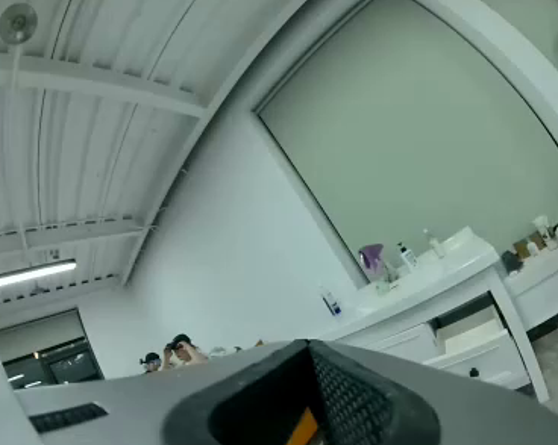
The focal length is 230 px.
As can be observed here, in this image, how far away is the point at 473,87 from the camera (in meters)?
0.993

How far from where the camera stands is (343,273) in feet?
4.818

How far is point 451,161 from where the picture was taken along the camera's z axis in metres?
1.146

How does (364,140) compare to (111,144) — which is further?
(111,144)

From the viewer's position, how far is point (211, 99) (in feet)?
6.066

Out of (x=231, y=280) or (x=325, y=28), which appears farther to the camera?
(x=231, y=280)

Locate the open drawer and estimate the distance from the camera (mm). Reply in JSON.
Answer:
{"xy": [475, 333], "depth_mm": 640}

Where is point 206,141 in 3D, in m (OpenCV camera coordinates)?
(-0.729, -0.808, 2.219)

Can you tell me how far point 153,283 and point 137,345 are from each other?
54.88 inches

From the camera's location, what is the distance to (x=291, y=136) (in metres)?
1.821

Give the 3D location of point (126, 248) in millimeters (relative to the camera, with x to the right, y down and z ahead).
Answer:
(-2564, 425, 3547)

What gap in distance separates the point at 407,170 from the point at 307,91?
1013mm

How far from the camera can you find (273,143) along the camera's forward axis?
1889mm

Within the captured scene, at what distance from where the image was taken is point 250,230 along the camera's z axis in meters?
1.957

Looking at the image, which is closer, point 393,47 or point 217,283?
point 393,47

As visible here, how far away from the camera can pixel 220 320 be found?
2419 mm

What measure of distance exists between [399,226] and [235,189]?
1377 millimetres

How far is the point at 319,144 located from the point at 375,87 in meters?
0.586
